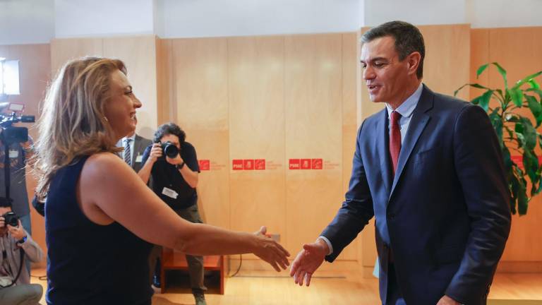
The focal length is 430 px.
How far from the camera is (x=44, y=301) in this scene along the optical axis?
390 cm

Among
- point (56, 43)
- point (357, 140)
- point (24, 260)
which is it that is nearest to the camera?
point (357, 140)

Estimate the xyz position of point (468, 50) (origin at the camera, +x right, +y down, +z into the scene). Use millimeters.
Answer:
(2037, -1050, 4434)

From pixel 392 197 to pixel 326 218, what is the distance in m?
3.36

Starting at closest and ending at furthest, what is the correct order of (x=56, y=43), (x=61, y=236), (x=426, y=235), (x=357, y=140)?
(x=61, y=236) → (x=426, y=235) → (x=357, y=140) → (x=56, y=43)

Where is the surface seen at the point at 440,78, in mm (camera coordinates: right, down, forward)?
(1759, -772, 4465)

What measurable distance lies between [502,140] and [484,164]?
8.25 ft

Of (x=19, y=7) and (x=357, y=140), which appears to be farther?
(x=19, y=7)

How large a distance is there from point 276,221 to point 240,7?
2464 mm

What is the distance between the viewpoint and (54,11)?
4.84 m

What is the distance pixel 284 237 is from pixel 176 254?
1.22 meters

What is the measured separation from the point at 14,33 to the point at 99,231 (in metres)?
4.96

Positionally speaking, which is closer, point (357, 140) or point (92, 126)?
point (92, 126)

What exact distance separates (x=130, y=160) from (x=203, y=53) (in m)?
1.49

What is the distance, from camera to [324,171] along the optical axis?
479 cm

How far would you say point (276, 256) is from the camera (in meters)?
1.56

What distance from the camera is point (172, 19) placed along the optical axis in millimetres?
4945

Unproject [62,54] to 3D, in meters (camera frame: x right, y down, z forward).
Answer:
(-2.26, -1.06, 4.68)

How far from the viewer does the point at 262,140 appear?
4828mm

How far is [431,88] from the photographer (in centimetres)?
445

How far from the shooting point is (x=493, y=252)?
1.36 metres

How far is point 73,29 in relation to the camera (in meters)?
4.70
